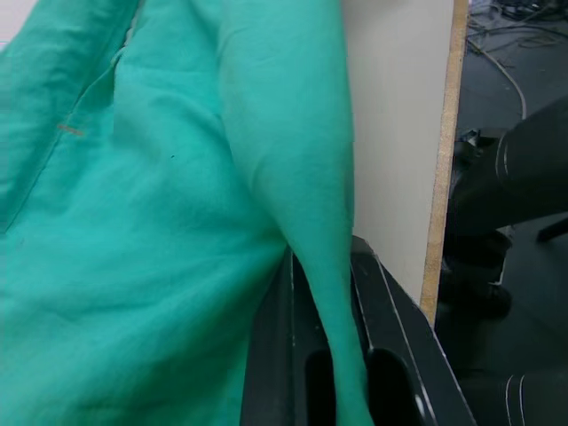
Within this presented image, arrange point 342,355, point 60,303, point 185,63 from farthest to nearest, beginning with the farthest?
1. point 185,63
2. point 60,303
3. point 342,355

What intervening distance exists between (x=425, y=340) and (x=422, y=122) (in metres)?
0.107

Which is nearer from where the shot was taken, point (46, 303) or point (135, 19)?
point (46, 303)

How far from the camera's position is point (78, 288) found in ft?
0.282

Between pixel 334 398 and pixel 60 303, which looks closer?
pixel 334 398

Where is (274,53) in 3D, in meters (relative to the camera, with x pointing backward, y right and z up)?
(-0.084, -0.002, 0.038)

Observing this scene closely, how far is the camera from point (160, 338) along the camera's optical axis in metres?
0.076

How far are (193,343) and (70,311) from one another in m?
0.032

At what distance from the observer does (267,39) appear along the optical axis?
0.087 metres

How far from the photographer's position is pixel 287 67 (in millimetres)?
82

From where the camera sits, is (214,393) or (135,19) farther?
(135,19)

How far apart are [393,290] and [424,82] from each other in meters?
0.124

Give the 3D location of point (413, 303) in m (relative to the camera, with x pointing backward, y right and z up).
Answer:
(-0.066, 0.025, -0.017)

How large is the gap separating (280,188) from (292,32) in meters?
0.042

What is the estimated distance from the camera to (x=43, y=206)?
103mm

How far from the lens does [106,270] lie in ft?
0.289

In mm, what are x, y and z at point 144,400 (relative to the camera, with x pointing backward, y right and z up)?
(-74, -29, -40)

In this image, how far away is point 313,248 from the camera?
6.6 centimetres

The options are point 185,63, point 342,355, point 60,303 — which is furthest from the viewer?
point 185,63

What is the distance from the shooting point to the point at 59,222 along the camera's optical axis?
0.330ft

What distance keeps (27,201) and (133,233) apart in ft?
0.128

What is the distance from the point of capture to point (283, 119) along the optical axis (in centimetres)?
7.5

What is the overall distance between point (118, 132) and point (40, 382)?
0.233 feet
